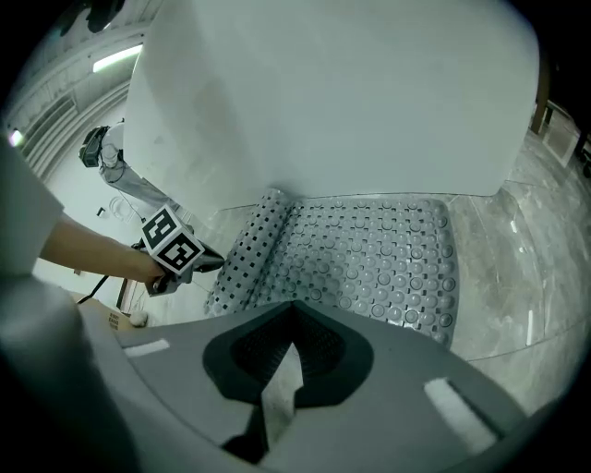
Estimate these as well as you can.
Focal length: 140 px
Can you tell how far point [254, 112] is from the camera? No need to be exact. Reply in plain English.
Around 21 cm.

Can the camera see the mat right now?
yes

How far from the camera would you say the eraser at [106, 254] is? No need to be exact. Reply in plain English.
I can't find the eraser in this picture.

Judging by depth only, is point [283, 259] nearer to the viewer than point [369, 230]?
no

